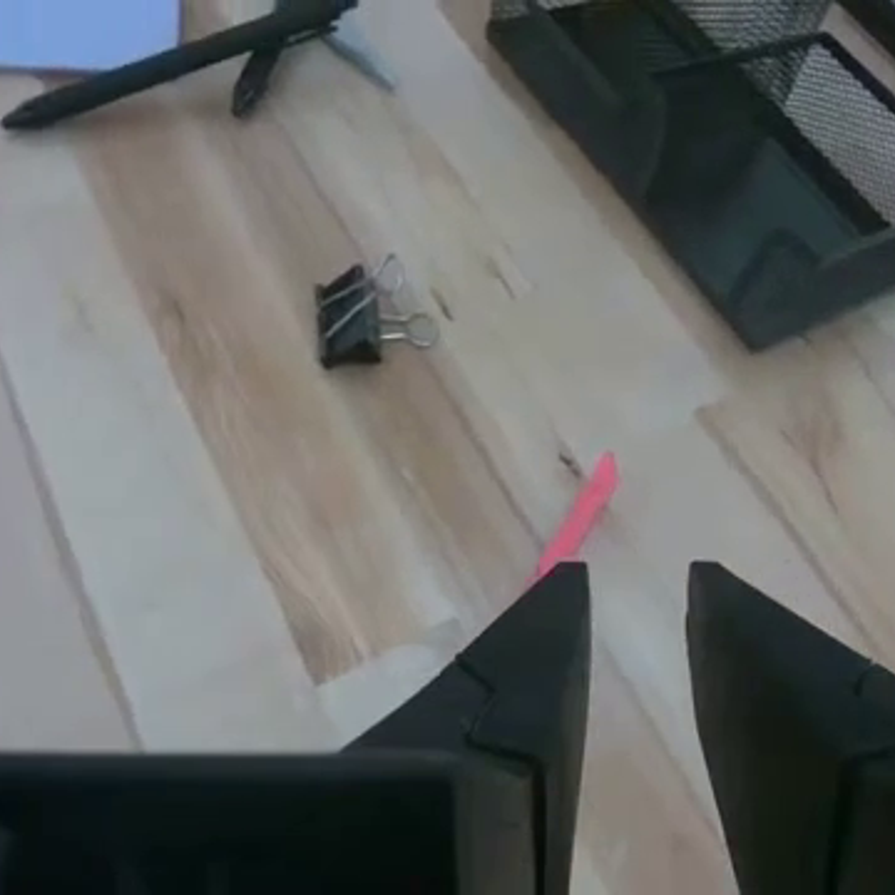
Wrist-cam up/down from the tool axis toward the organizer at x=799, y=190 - up
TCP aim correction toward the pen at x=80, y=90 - 19 centimeters to the left, 8 centimeters up
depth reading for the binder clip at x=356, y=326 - 27 centimeters
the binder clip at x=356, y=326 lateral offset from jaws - 8 centimeters to the left
